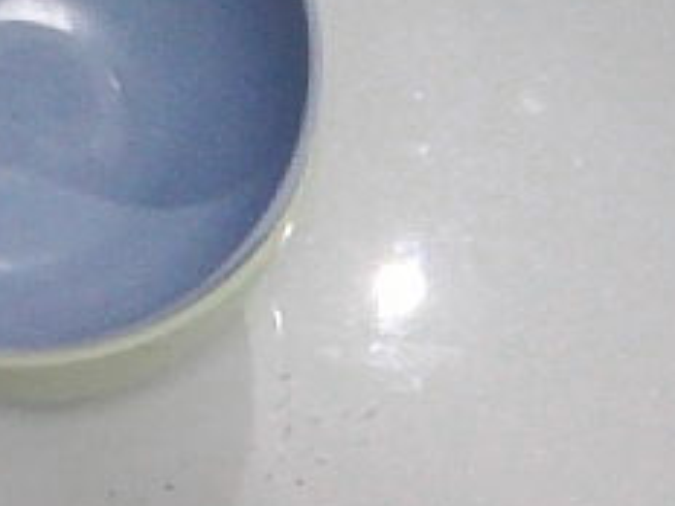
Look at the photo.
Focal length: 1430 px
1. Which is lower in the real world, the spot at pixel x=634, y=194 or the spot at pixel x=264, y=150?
the spot at pixel x=634, y=194
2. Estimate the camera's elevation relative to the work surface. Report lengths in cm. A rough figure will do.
about 32 cm
